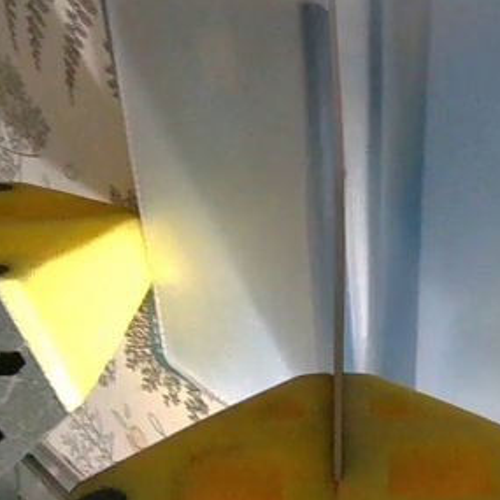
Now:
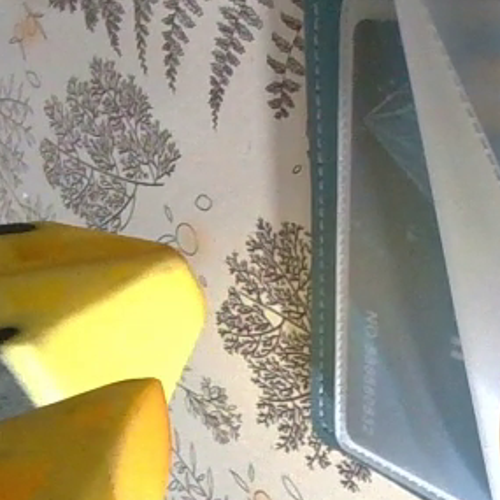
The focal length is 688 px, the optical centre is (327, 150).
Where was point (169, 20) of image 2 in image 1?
[29, 5]
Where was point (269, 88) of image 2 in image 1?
[107, 69]
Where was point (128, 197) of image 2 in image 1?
[16, 167]
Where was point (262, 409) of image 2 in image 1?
[129, 355]
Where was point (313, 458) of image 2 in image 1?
[168, 397]
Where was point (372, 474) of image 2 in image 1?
[209, 409]
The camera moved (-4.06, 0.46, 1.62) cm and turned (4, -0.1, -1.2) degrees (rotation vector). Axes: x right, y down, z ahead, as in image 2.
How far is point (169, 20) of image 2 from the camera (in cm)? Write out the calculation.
Same point in image 1: (29, 5)
Lens distortion: small
Without the rotation = (29, 5) rotated by (-4, 0.1, 1.2) degrees = (37, 49)
Shift in x = 37 - 169 = -132 px
Pixels from centre = 37 - 327 = -290 px
Depth = (focal length * move right - pixels from centre * move ahead) / shift = (688 * (-4.06) - (-290) * 1.62) / (-132) = (-2793.28 - (-469.8)) / (-132) = -2323.48 / (-132) = 17.6 cm
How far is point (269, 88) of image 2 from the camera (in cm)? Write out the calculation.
Same point in image 1: (107, 69)
Lens distortion: small
Without the rotation = (107, 69) rotated by (-4, 0.1, 1.2) degrees = (111, 113)
Shift in x = 111 - 269 = -158 px
Pixels from centre = 111 - 327 = -216 px
Depth = (focal length * move right - pixels from centre * move ahead) / shift = (688 * (-4.06) - (-216) * 1.62) / (-158) = (-2793.28 - (-349.92)) / (-158) = -2443.36 / (-158) = 15.5 cm
